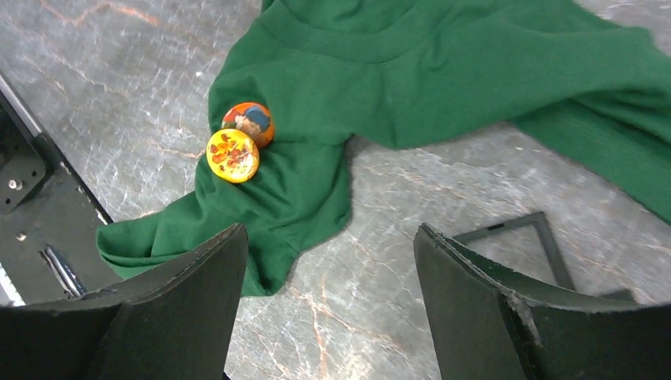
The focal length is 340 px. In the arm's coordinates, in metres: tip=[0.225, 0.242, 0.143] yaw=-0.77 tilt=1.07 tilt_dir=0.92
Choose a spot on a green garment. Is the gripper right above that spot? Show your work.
Green garment: pixel (401, 73)
Going straight down, the gripper lands at: (365, 238)
Gap right in the image ≈ 0.033 m
Gap up in the image ≈ 0.127 m
Image right, in the arm's axes = (cos(yaw), sin(yaw)) = (cos(-0.77), sin(-0.77)) = (0.718, -0.696)
Image up, in the arm's axes = (-sin(yaw), cos(yaw)) = (0.696, 0.718)
Move = gap right · image right + gap up · image up = 0.033 · (0.718, -0.696) + 0.127 · (0.696, 0.718) = (0.112, 0.068) m
Target = tip + move = (0.225, 0.242) + (0.112, 0.068) = (0.337, 0.310) m
Length of the move = √(0.112² + 0.068²) = 0.131 m
Lined up (within 0.02 m)? 0.131 ≥ 0.02, so no
